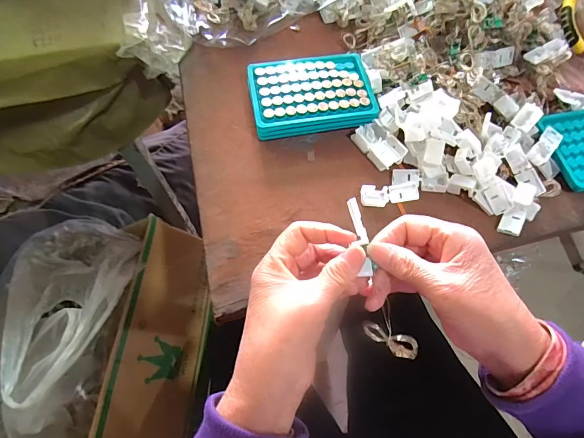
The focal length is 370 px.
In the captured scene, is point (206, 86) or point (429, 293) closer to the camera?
point (429, 293)

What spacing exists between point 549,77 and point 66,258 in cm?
77.3

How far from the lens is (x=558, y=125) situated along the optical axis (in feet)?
1.315

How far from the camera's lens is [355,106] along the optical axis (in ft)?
1.314

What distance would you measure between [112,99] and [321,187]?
31.3cm

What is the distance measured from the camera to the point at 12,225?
74.2 cm

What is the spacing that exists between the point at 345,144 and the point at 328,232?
174mm

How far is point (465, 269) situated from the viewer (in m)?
0.232

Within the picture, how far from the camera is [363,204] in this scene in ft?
1.205

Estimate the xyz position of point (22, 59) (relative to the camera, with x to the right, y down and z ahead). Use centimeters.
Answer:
(-29.0, -17.2, 42.3)

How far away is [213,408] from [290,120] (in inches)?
11.08

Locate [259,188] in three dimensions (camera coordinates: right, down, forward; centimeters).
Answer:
(-3.2, -3.1, 38.3)

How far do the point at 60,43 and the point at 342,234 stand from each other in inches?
15.54

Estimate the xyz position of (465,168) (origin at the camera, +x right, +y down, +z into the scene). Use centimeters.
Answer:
(17.2, -5.0, 35.9)

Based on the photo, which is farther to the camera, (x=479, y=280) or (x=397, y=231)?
(x=397, y=231)

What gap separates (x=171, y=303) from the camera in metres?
0.617

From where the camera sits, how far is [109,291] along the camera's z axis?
49.2 centimetres

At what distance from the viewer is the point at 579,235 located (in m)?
1.112

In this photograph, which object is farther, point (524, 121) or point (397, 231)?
point (524, 121)

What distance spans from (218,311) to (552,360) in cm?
24.8

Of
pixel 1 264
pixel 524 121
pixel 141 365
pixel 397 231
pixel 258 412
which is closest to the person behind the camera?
pixel 258 412

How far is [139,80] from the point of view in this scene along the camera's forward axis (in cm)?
50.8

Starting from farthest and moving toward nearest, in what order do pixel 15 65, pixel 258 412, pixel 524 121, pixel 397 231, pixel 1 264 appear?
pixel 1 264 → pixel 15 65 → pixel 524 121 → pixel 397 231 → pixel 258 412
